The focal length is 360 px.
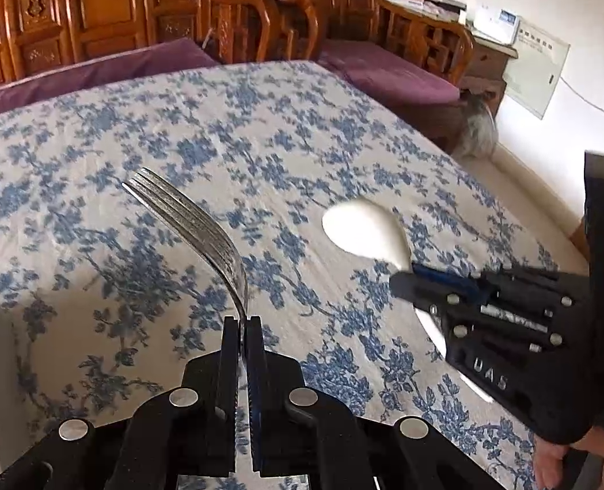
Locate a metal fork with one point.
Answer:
[186, 221]

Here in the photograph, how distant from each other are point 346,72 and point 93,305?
0.919 meters

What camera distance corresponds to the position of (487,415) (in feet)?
0.780

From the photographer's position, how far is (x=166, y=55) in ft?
3.067

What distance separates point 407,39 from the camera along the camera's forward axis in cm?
125.9

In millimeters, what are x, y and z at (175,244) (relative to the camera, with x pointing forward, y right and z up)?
(302, -112, 0)

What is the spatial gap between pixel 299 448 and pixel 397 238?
172 millimetres

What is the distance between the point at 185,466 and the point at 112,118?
50.9 centimetres

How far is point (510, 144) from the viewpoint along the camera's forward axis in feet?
5.160

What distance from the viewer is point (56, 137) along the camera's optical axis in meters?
0.391

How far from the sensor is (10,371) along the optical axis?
0.560 ft

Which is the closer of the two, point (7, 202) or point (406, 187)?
point (7, 202)

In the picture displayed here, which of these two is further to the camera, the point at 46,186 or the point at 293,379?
the point at 46,186

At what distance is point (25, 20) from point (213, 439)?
1325 millimetres

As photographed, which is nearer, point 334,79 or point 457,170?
point 457,170

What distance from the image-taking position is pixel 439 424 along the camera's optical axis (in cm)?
22.9

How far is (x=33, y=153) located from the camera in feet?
1.186

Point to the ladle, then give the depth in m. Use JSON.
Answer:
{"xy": [365, 229], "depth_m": 0.227}

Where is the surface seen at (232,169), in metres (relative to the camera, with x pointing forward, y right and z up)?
(0.391, -0.077, 0.086)
